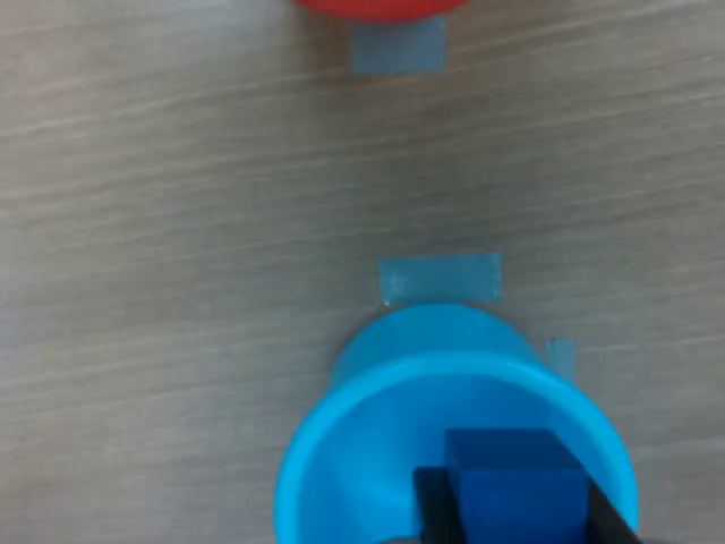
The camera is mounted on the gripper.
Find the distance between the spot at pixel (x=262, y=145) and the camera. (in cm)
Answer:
24.3
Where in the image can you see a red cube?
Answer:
no red cube in this image
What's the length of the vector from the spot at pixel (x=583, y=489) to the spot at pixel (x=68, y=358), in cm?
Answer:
20.5
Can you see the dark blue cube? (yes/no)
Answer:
yes
